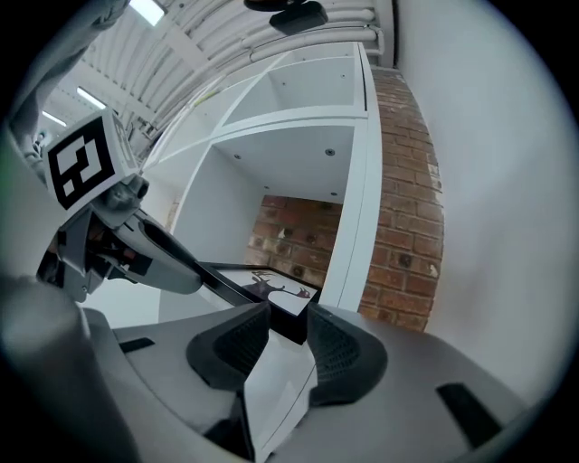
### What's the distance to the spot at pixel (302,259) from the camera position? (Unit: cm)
43.2 cm

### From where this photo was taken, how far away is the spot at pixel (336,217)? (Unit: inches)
16.7 in

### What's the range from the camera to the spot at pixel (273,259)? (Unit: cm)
46.5 cm

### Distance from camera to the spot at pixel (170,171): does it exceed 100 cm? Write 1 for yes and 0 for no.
0

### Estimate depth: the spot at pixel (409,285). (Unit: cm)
31.1 cm

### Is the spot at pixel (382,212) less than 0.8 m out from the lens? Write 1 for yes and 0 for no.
1

